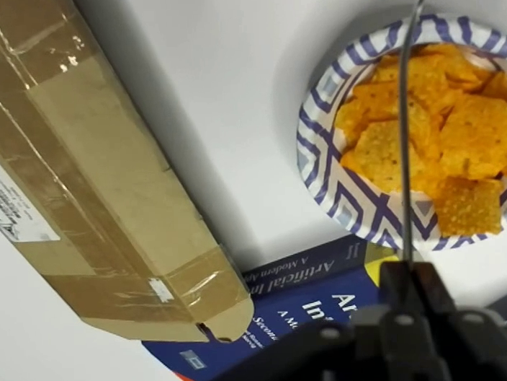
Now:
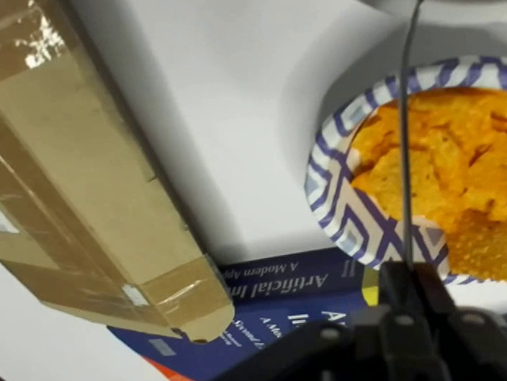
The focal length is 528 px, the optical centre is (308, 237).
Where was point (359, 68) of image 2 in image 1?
[331, 56]
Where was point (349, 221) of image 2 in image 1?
[342, 196]
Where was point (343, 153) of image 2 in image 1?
[328, 131]
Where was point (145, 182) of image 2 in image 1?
[161, 172]
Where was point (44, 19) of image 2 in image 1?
[72, 29]
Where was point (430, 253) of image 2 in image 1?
[422, 222]
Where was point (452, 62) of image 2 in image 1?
[397, 23]
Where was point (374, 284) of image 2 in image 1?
[375, 258]
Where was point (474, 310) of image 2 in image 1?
on the gripper
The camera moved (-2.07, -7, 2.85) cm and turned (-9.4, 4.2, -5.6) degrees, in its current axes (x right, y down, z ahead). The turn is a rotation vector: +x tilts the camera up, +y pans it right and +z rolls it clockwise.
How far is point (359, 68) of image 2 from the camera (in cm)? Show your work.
In image 1: (331, 56)
Lens distortion: small
Without the rotation = (331, 56) rotated by (9.4, -4.2, 5.6) degrees = (316, -46)
Disparity in y = -46 - 68 = -114 px
Pixels from centre = -46 - 237 = -283 px
Depth = (focal length * move down - pixels from centre * move ahead) / disparity = (528 * (-7) - (-283) * 2.85) / (-114) = (-3696 - (-806.55)) / (-114) = -2889.45 / (-114) = 25.3 cm
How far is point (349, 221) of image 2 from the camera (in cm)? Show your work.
In image 1: (342, 196)
Lens distortion: small
Without the rotation = (342, 196) rotated by (9.4, -4.2, 5.6) degrees = (312, 109)
Disparity in y = 109 - 221 = -112 px
Pixels from centre = 109 - 237 = -128 px
Depth = (focal length * move down - pixels from centre * move ahead) / disparity = (528 * (-7) - (-128) * 2.85) / (-112) = (-3696 - (-364.8)) / (-112) = -3331.2 / (-112) = 29.7 cm
